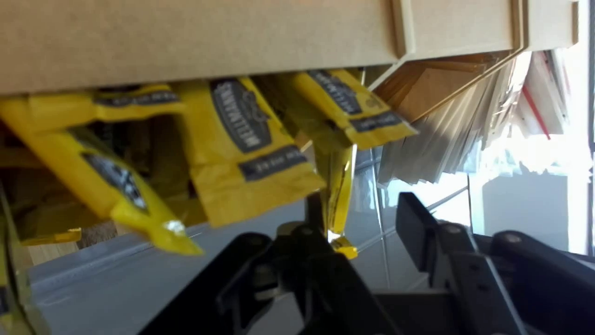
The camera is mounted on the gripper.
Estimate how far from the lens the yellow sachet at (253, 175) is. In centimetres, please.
Around 8.2 cm.
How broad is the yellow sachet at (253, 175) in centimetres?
Around 2.6 cm.
